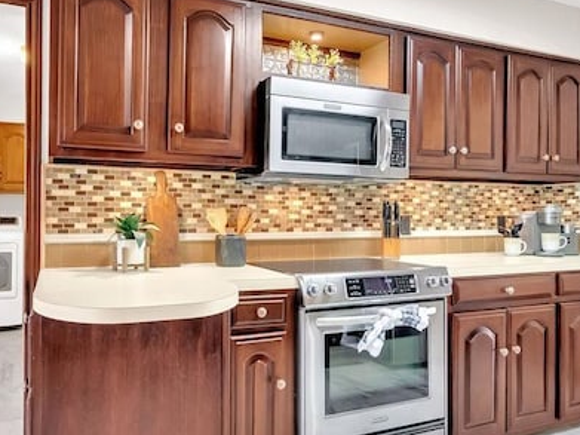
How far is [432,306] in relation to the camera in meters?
2.28

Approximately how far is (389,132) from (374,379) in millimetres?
1156

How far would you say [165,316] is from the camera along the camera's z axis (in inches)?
52.5

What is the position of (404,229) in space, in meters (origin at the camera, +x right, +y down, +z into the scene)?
(0.65, 0.07, 2.94)

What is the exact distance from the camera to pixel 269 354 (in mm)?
1927

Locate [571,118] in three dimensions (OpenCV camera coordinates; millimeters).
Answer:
(1754, -622, 3337)

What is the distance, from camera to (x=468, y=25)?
9.36 feet

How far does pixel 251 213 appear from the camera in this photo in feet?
8.11

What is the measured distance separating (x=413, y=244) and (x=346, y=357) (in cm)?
119

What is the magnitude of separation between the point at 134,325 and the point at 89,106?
0.98 metres

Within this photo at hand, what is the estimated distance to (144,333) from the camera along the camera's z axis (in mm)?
1489

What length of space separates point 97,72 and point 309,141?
3.19ft

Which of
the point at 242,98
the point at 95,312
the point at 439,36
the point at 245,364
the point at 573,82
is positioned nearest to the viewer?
the point at 95,312

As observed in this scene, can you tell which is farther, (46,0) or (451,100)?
(451,100)

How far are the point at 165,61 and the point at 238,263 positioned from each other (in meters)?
0.96

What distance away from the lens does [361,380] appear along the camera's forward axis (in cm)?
211

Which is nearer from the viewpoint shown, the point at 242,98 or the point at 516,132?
the point at 242,98

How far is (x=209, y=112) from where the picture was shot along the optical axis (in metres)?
2.17

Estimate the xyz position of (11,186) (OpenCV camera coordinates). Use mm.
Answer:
(-2961, -333, 4923)

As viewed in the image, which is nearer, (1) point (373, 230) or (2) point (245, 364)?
(2) point (245, 364)

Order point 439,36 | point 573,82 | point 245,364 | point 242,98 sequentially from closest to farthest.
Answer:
point 245,364, point 242,98, point 439,36, point 573,82

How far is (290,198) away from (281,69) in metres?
0.67

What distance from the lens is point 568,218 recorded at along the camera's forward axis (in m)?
3.58
